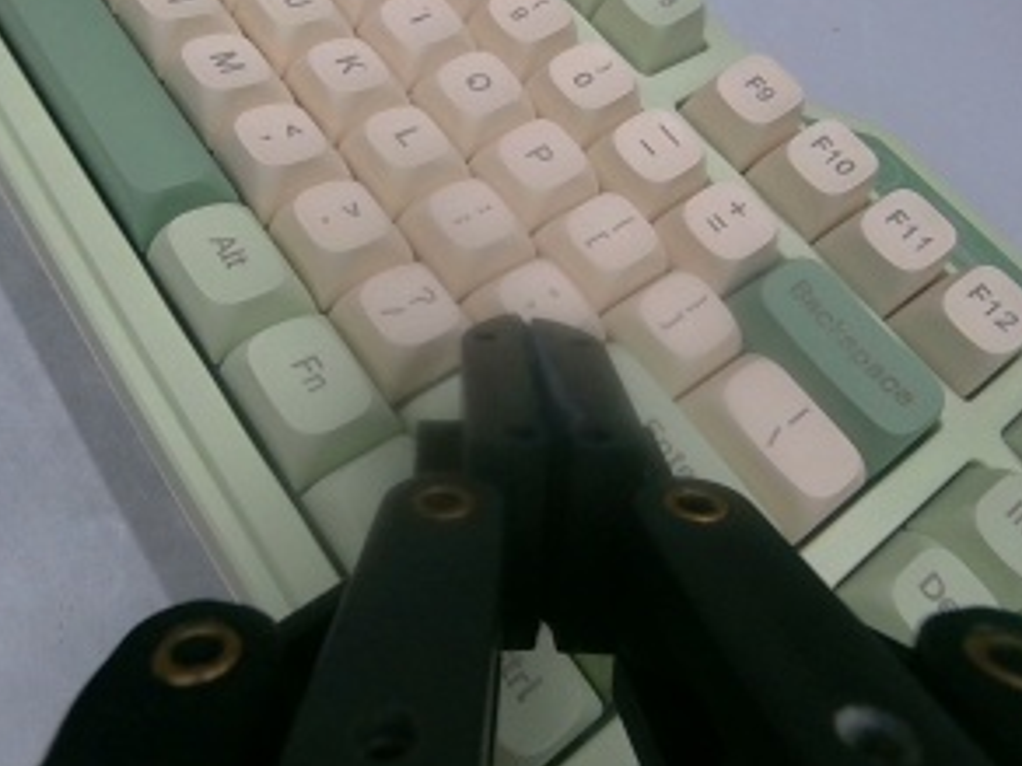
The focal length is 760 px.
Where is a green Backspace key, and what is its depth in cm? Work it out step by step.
Pixel: (841, 355)
Edge pixels: (762, 278), (916, 445)
Size in the image = √((916 - 762)² + (445 - 278)²) = 227 px
True size ≈ 3.5 cm
Distance = focal length · true size / size in the image = 760 · 3.5 / 227 = 11.7 cm
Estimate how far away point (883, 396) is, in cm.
11.8
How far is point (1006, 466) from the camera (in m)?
0.123
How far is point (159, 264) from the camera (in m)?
0.116
